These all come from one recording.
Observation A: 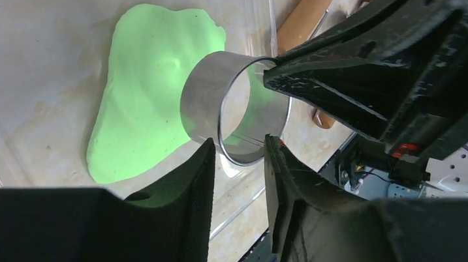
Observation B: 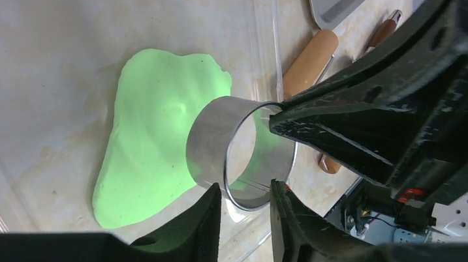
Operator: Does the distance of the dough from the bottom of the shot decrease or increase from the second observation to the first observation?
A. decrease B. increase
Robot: B.
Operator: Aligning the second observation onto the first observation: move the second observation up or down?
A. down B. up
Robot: B.
